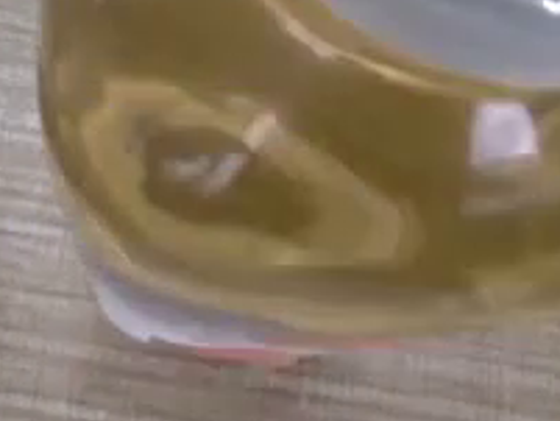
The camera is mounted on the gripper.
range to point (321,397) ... 8.3 in
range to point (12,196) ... 8.0 in
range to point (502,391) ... 8.6 in
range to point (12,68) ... 8.1 in
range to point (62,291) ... 8.0 in
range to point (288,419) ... 8.2 in
